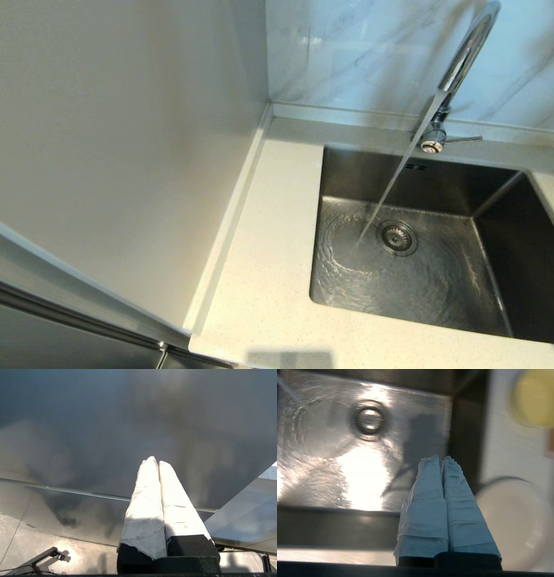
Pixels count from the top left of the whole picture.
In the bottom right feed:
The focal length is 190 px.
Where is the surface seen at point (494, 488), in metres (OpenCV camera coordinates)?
(0.163, 0.032, 0.375)

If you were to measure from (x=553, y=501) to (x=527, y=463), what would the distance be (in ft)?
0.315

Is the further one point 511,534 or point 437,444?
point 437,444

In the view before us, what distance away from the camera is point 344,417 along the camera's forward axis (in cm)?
53.0

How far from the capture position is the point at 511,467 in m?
0.389

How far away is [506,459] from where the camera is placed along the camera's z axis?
386 millimetres

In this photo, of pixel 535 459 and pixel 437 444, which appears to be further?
pixel 437 444

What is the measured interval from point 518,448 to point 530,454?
0.031m

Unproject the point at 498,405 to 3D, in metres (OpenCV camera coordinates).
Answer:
(0.172, -0.140, 0.377)

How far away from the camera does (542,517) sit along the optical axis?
14.91 inches

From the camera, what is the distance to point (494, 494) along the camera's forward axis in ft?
1.242

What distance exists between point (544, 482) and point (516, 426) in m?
0.136

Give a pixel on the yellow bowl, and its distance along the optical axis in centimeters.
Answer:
[543,397], 37.4 centimeters

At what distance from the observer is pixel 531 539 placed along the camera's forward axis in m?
0.384

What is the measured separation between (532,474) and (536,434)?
3.45 inches

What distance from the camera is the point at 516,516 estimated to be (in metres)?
0.386

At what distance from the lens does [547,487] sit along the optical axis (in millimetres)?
388
